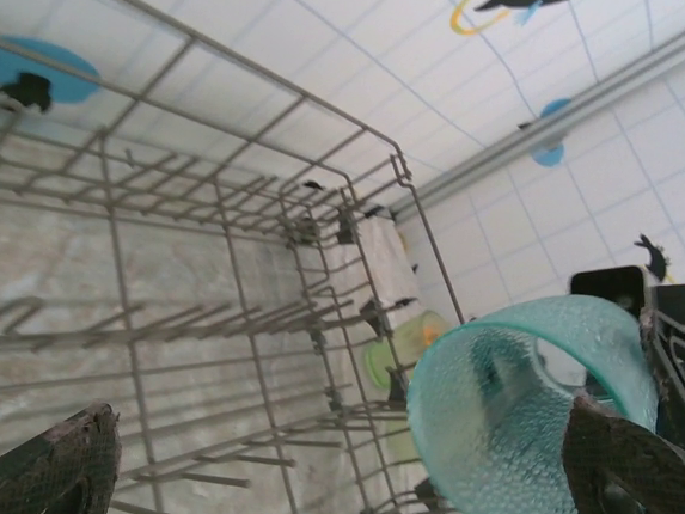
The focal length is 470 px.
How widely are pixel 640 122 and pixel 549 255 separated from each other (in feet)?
0.753

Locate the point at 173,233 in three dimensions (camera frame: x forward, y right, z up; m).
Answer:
(0.428, -0.155, 0.021)

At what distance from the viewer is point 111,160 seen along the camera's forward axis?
0.410 m

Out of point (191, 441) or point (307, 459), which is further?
point (307, 459)

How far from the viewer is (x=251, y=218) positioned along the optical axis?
1.709 feet

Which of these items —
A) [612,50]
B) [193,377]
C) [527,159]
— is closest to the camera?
[193,377]

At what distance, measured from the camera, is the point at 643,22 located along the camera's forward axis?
586mm

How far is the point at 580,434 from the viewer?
0.290ft

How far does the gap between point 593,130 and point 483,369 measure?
664 millimetres

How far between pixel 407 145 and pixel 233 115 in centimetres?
28.4

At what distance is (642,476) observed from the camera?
7.1 cm

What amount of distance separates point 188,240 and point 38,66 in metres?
0.178

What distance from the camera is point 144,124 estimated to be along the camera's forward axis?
45.2cm

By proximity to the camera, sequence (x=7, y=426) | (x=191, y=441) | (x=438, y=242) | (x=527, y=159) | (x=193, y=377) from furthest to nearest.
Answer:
1. (x=438, y=242)
2. (x=527, y=159)
3. (x=193, y=377)
4. (x=191, y=441)
5. (x=7, y=426)

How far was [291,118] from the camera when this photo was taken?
529mm

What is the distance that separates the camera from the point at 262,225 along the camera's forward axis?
52.8 centimetres

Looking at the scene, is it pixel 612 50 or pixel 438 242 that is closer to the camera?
pixel 612 50

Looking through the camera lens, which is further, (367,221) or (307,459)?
(367,221)

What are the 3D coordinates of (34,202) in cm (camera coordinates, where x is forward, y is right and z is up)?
(33.8, -22.6, 4.0)

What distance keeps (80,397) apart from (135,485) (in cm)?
6.9

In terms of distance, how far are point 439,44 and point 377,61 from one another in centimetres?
7.0

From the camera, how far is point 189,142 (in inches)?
19.73

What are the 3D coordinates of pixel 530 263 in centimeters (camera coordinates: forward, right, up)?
(77.2, 30.8, -1.1)
